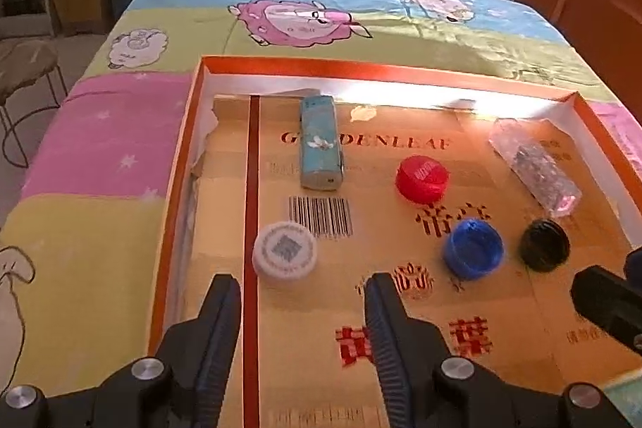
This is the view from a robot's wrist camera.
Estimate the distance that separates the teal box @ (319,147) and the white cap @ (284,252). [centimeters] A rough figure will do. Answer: 7 centimeters
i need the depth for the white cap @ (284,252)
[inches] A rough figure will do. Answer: 8 inches
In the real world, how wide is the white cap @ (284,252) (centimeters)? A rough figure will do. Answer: 3 centimeters
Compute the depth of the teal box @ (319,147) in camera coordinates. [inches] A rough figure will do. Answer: 10 inches
